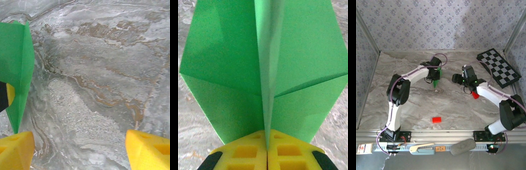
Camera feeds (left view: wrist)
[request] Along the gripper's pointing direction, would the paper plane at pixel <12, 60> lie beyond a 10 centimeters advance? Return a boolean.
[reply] True
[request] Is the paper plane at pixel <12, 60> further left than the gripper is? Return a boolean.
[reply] True
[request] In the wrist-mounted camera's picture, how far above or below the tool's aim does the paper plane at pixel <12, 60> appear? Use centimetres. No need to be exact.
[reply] 1 centimeter up.
